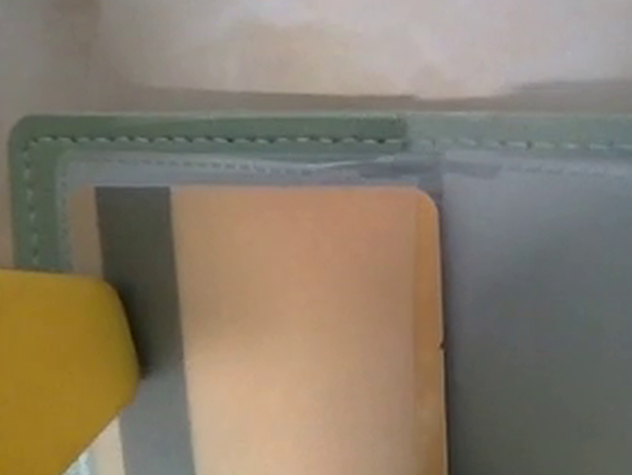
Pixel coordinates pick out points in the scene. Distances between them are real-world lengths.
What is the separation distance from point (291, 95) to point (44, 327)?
0.130ft

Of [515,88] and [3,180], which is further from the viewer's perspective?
[3,180]

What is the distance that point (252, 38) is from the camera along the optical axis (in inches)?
4.35

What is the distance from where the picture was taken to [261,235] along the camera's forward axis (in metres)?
0.10

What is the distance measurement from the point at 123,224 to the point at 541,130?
0.06m

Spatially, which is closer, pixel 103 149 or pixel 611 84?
pixel 611 84

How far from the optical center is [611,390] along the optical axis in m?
0.08

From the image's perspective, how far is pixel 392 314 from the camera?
0.10 m

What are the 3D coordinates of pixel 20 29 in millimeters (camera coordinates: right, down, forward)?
(-43, -31, 133)

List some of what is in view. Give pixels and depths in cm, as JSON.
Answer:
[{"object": "tan card", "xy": [307, 362], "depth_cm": 10.2}]

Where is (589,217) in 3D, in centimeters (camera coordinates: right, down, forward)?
(2.7, -0.2, 8.3)

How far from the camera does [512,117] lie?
0.302 feet

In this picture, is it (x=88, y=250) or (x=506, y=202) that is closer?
(x=506, y=202)

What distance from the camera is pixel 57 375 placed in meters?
0.10

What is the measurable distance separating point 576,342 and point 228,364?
0.04 meters

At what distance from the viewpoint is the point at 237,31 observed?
11.2 centimetres

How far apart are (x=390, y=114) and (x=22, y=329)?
4.7 centimetres

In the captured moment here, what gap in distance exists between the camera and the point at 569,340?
0.282ft
